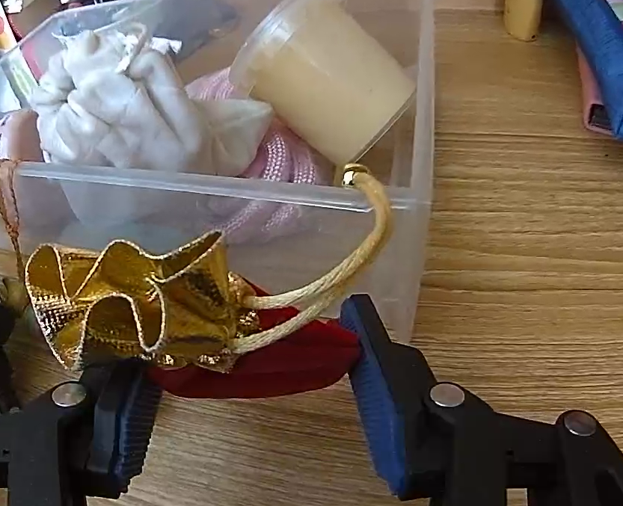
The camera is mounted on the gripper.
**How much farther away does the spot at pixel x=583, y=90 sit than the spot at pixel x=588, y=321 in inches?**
2.9 inches

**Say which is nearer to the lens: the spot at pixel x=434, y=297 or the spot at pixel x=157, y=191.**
the spot at pixel x=157, y=191

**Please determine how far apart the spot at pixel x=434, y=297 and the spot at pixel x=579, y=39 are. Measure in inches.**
6.9 inches

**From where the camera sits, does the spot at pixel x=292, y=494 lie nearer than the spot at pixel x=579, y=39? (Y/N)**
Y

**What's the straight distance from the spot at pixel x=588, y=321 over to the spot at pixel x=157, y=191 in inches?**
6.6 inches

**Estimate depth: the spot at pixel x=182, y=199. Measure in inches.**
5.1 inches

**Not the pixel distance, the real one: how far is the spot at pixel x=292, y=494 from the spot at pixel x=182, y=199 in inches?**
4.0 inches

